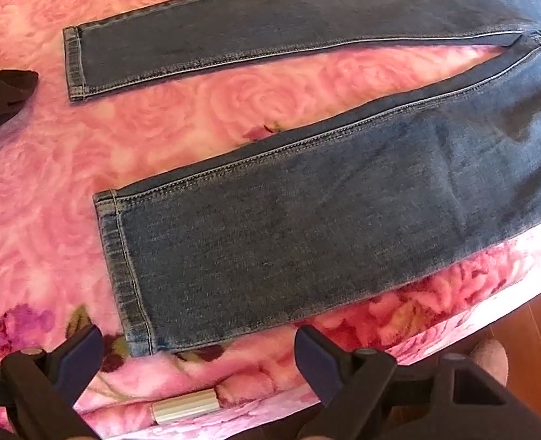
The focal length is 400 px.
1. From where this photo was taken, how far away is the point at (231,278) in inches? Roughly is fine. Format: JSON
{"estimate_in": 12}
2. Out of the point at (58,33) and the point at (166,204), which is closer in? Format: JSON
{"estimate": "point at (166,204)"}
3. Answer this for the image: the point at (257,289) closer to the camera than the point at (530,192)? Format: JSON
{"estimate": true}
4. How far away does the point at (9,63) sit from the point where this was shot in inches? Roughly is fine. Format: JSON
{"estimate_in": 17}
